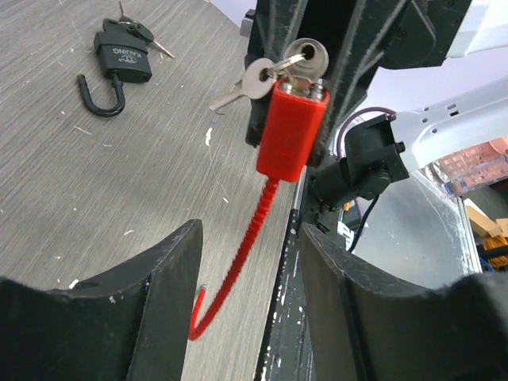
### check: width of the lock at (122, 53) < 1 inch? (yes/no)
No.

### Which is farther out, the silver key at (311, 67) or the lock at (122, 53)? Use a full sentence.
From the camera's viewpoint, the farther of the silver key at (311, 67) and the lock at (122, 53) is the lock.

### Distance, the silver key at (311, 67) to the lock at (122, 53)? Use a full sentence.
Between the silver key at (311, 67) and the lock at (122, 53), the distance is 31.7 centimeters.

